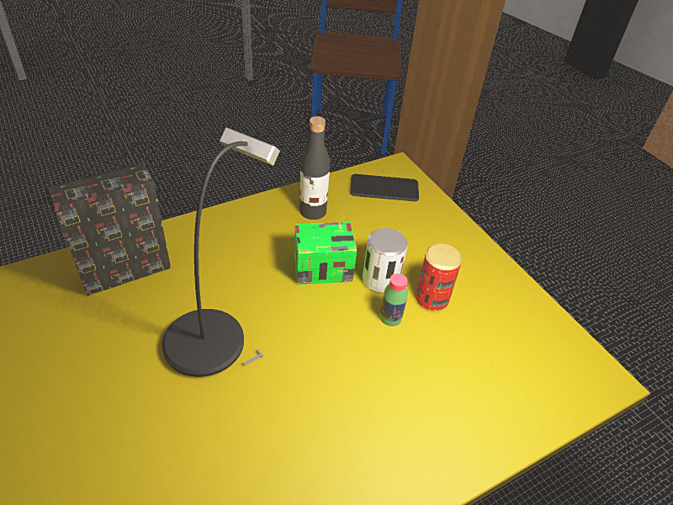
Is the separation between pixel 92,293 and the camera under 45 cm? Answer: no
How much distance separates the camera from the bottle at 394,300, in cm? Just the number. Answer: 101.6
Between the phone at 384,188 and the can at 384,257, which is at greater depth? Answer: phone
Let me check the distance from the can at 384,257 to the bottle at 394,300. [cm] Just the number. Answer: 8.4
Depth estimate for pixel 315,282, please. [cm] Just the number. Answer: 112.5
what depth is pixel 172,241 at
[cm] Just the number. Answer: 118.5
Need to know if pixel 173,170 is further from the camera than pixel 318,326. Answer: yes
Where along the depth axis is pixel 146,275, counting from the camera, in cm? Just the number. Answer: 111.0
